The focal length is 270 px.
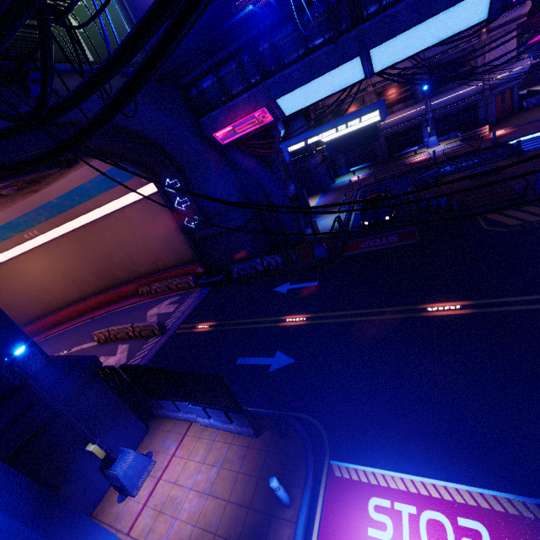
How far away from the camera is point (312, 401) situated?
9.17 meters

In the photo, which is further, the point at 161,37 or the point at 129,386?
the point at 129,386

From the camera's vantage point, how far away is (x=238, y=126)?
16.7 m

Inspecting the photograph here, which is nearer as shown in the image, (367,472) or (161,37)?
(161,37)

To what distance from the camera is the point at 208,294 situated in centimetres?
2000

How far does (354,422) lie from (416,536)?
8.79 feet

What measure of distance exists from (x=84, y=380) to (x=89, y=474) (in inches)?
119

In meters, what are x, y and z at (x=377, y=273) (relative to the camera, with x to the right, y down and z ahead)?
(5.56, 0.20, 13.95)

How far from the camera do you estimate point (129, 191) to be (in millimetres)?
21203

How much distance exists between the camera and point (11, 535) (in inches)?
113

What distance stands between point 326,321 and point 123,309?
2027cm

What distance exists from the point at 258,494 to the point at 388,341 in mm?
6432

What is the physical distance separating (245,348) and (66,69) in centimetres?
1317

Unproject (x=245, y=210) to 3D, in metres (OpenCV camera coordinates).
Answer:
(-1.80, -4.30, 19.50)

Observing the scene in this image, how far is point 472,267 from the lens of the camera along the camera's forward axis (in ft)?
38.0

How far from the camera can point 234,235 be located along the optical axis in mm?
19516

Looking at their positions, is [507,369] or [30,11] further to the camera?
[507,369]

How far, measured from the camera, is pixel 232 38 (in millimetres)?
13398

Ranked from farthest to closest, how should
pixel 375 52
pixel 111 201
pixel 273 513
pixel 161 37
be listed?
pixel 111 201
pixel 375 52
pixel 273 513
pixel 161 37

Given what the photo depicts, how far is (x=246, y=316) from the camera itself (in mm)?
15359

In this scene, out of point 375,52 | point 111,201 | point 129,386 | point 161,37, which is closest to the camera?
point 161,37

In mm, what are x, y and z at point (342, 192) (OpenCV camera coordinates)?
(7628, -8069, 28219)

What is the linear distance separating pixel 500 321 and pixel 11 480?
40.0 feet
